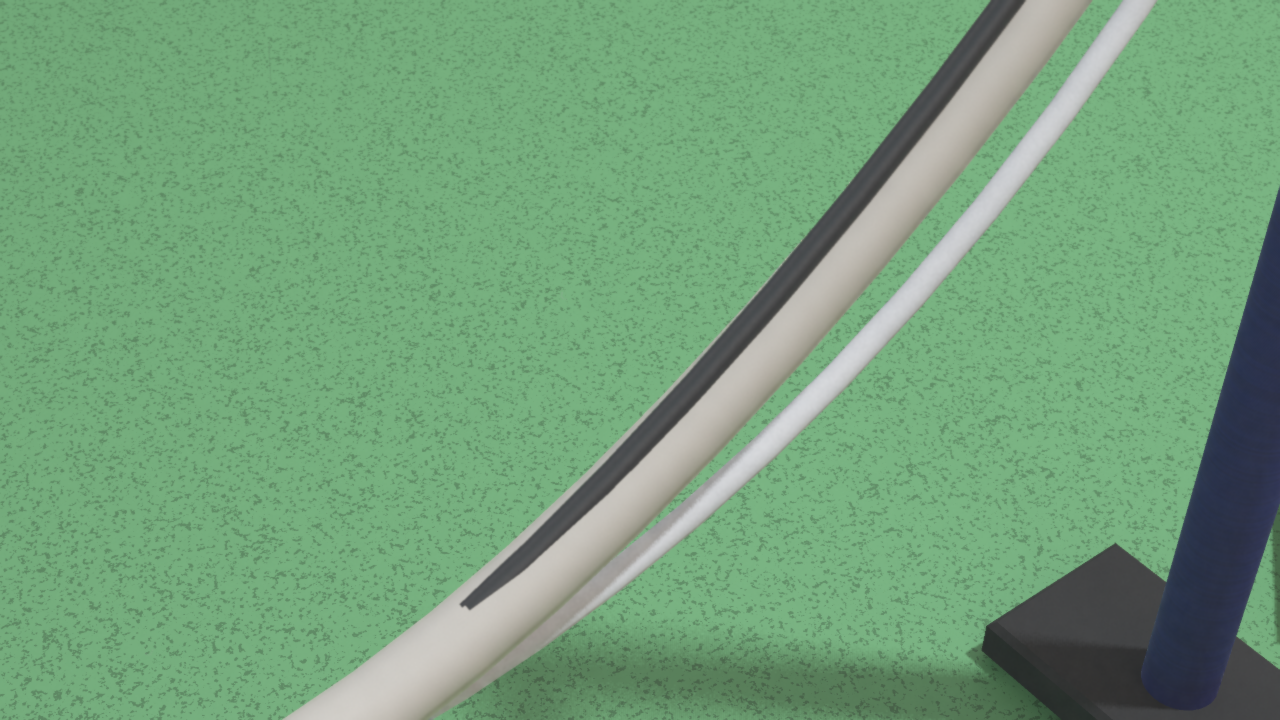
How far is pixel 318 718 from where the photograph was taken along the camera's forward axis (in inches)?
12.29

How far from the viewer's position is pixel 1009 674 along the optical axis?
570mm

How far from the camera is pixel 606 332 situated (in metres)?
0.686

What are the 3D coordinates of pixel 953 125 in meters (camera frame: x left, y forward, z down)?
(-0.052, 0.327, -0.039)

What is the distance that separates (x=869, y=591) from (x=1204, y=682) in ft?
0.344

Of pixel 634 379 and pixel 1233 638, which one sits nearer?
pixel 1233 638

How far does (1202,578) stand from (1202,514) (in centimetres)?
2.1

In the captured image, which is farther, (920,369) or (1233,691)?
(920,369)

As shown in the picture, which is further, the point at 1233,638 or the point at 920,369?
the point at 920,369

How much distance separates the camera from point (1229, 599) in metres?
0.515

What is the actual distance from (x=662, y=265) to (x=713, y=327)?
3.9cm

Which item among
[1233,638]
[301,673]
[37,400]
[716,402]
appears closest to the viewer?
[716,402]

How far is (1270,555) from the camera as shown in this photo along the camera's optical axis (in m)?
0.611

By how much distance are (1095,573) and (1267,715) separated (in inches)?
2.57

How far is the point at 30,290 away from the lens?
698 mm

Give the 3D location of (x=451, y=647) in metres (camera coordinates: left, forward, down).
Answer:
(0.031, 0.318, 0.047)

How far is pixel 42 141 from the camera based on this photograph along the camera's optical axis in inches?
30.21

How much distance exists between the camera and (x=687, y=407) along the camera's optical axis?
0.326 metres

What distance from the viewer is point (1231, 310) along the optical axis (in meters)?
0.702

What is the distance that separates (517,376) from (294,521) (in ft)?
0.317

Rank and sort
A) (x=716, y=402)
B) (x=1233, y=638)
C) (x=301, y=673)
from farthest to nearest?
1. (x=301, y=673)
2. (x=1233, y=638)
3. (x=716, y=402)

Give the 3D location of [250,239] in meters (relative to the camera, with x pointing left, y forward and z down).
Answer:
(0.143, 0.722, -0.044)

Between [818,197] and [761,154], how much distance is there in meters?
0.035
